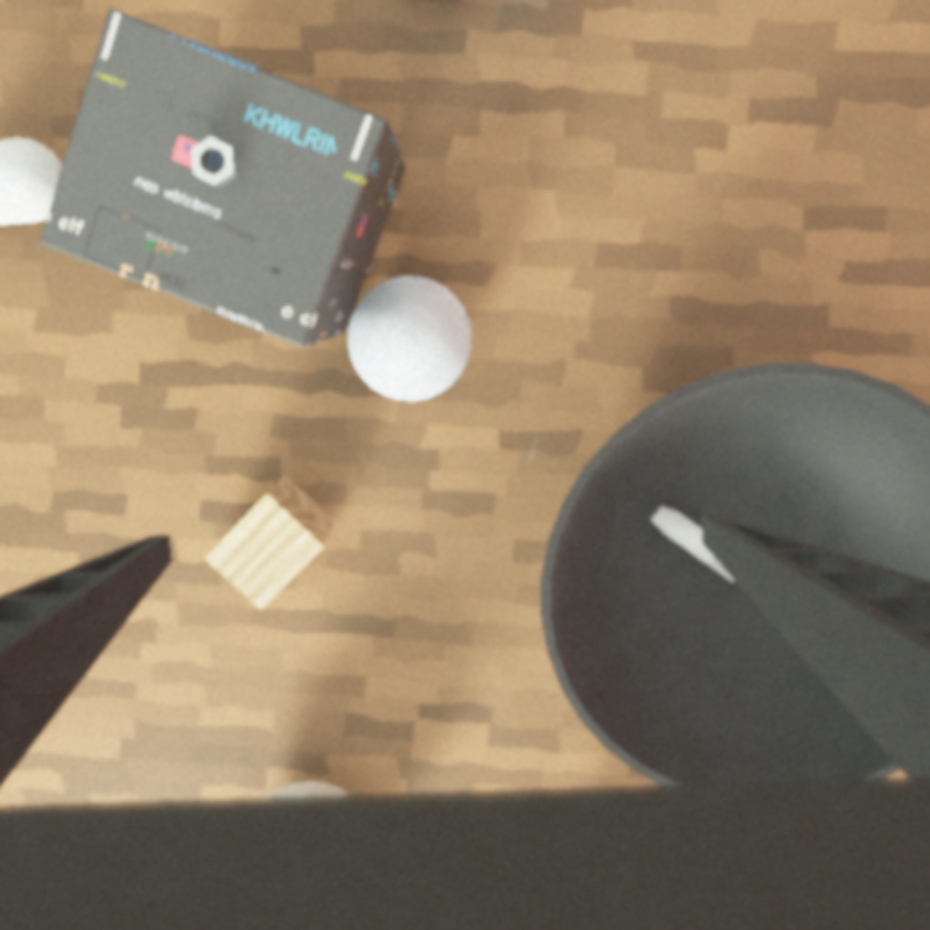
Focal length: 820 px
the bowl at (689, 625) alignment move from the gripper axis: 9.4 centimetres right, 6.9 centimetres down
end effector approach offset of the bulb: 10.5 centimetres
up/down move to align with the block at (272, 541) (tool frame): 3.1 centimetres down
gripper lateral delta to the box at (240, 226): 4.8 centimetres left
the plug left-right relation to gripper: Right
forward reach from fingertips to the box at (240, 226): 4.6 centimetres
